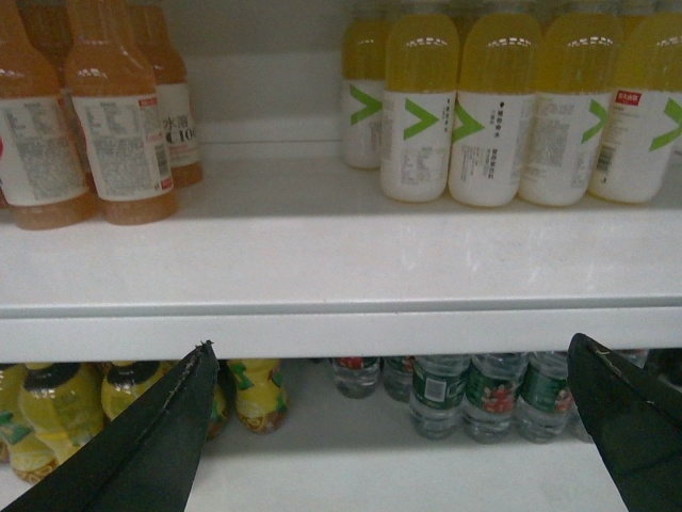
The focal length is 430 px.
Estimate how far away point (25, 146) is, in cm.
33.5
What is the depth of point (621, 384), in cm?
8.2
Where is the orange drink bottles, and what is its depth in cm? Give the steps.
Location: (118, 117)
Edge pixels: (79, 120), (157, 98)
Span in pixels = √((157 - 79)² + (120 - 98)²) = 81 px
Actual span ≈ 6.1 cm
Distance from the camera = focal length × actual span / span in pixels = 430 × 6.1 / 81 = 32.4 cm
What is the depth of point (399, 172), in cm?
39.8
